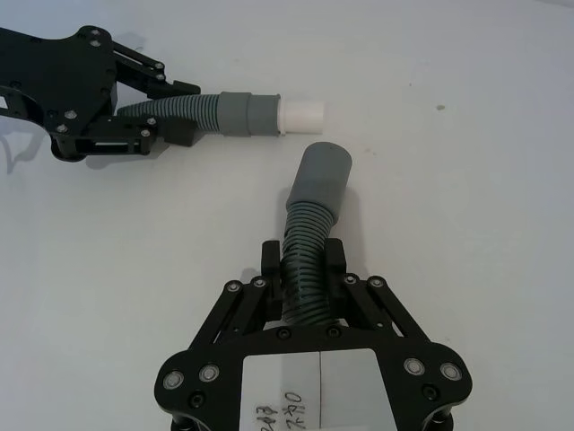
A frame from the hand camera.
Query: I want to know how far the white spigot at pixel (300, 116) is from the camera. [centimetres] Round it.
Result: 19 cm.
